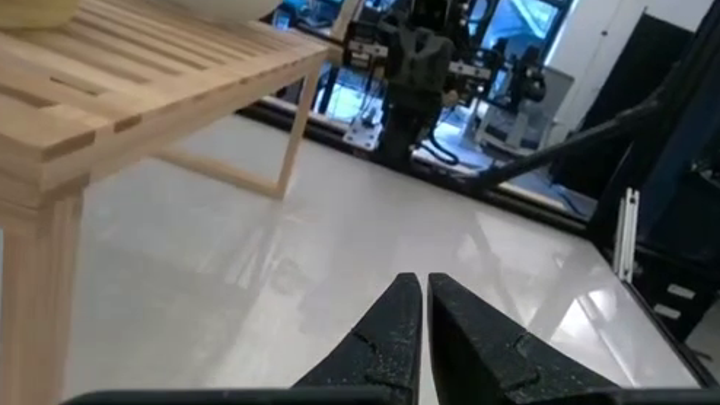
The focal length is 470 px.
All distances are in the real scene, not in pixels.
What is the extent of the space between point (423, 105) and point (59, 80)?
605 mm

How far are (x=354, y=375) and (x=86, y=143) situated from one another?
11.4cm

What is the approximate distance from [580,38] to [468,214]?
3170 mm

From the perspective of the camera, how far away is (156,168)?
1.663 ft

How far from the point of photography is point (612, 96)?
128.59 inches

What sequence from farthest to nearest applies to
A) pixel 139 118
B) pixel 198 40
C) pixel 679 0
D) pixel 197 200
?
pixel 679 0 → pixel 197 200 → pixel 198 40 → pixel 139 118

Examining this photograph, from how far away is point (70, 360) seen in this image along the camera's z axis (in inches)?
10.50

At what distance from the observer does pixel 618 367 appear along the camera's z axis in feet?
1.479

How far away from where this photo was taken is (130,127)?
155 millimetres

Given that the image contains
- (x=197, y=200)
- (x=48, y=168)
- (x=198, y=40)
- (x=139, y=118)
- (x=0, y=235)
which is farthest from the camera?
(x=197, y=200)

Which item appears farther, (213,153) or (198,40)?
(213,153)

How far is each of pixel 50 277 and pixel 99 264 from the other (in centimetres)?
22.3

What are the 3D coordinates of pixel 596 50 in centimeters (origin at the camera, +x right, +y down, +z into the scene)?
(168.0, -107.9, 327.9)

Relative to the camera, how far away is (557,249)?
699mm

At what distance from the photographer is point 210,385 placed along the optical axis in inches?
11.07

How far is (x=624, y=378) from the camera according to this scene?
0.438m

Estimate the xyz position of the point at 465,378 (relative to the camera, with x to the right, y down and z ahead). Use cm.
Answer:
(1.7, 2.8, 7.4)

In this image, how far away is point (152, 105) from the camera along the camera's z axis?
166 millimetres

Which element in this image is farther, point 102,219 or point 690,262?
point 690,262

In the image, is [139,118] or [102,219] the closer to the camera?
[139,118]

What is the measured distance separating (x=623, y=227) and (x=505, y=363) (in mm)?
762

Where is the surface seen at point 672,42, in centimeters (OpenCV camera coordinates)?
(208.7, -106.5, 305.6)

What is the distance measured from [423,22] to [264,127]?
0.981ft
